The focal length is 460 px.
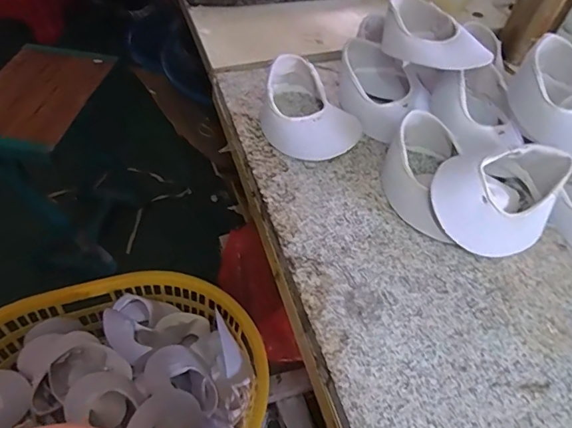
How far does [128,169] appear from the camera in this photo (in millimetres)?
1576

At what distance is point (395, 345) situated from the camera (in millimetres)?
400

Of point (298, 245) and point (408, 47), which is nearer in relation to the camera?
point (298, 245)

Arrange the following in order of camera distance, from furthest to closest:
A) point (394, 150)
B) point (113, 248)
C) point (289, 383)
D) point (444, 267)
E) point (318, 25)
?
point (113, 248)
point (289, 383)
point (318, 25)
point (394, 150)
point (444, 267)

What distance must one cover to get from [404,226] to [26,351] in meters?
0.82

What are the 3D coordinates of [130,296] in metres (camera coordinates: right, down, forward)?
(-0.331, 0.175, 0.984)

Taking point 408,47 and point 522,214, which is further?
point 408,47

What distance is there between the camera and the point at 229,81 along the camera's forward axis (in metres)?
0.64

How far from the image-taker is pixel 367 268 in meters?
0.45

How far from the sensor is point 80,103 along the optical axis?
3.191 feet

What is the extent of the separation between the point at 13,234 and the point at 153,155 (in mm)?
493

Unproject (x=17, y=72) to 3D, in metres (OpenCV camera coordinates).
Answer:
(-0.595, -0.315, 1.024)

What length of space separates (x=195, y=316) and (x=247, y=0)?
64.5 centimetres

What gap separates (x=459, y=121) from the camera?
21.31 inches

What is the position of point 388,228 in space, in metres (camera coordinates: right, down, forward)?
(0.107, 0.015, 0.486)

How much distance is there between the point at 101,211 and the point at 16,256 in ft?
0.92

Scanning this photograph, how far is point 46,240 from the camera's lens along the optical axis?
1.37 metres

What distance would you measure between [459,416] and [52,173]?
4.792 feet

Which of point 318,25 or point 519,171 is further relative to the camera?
point 318,25

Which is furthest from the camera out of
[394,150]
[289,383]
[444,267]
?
[289,383]

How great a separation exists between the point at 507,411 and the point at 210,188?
1281mm

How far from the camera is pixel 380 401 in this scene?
36.8 centimetres

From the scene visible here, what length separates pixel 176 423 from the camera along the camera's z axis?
0.79 meters
